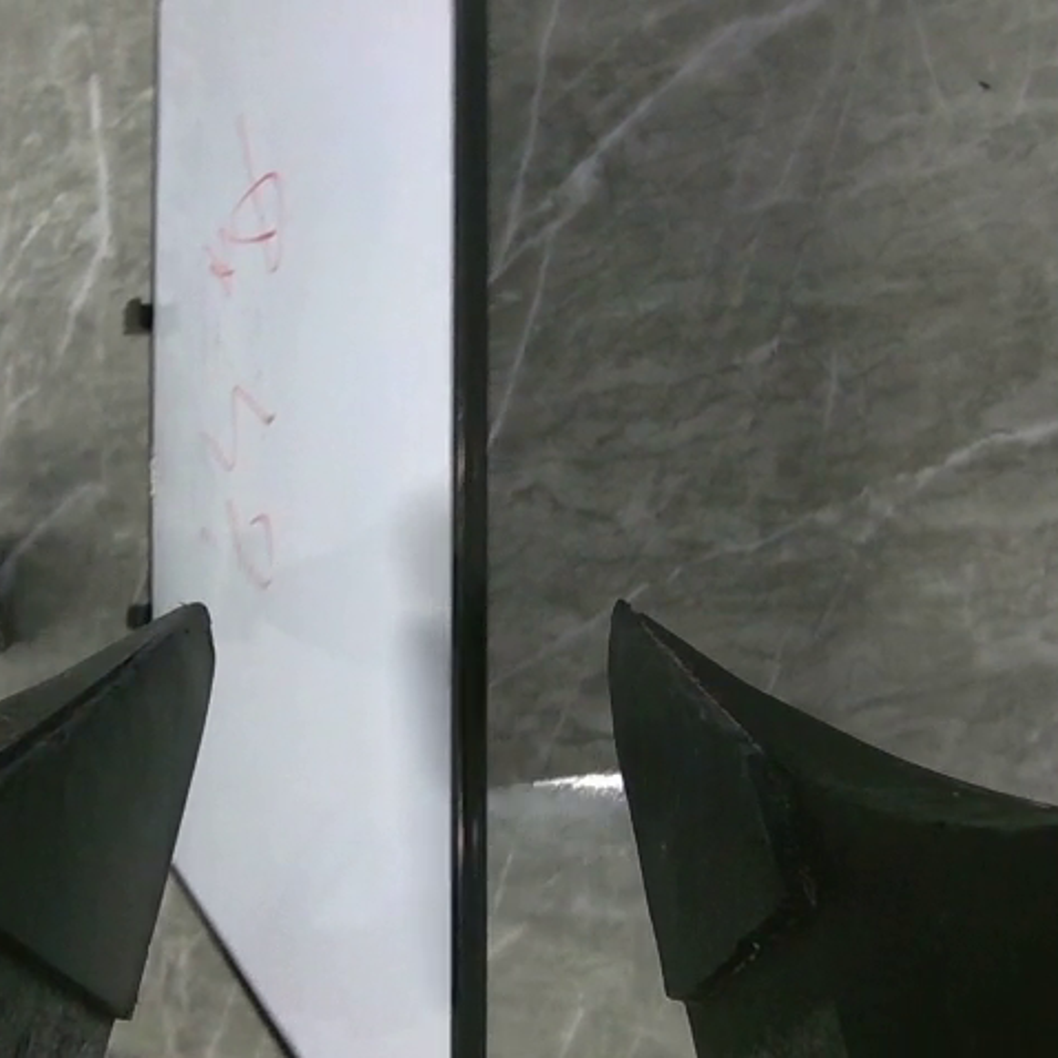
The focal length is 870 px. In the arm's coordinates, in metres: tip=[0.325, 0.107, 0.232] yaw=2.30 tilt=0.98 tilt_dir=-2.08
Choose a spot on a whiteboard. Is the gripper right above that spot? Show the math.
Whiteboard: pixel (302, 237)
Spot straight below the gripper: (444, 622)
Offset right in the image ≈ -0.066 m
Offset up in the image ≈ 0.098 m
Image right, in the arm's axes = (cos(yaw), sin(yaw)) = (cos(2.30), sin(2.30)) = (-0.666, 0.746)
Image up, in the arm's axes = (-sin(yaw), cos(yaw)) = (-0.746, -0.666)
Move = offset right * image right + offset up * image up = -0.066 * (-0.666, 0.746) + 0.098 * (-0.746, -0.666) = (-0.029, -0.115) m
Target = tip + move = (0.325, 0.107) + (-0.029, -0.115) = (0.296, -0.008) m
Distance to move = sqrt((-0.029)^2 + (-0.115)^2) = 0.119 m
Lined up (within 0.02 m)? 0.119 >= 0.02, so no
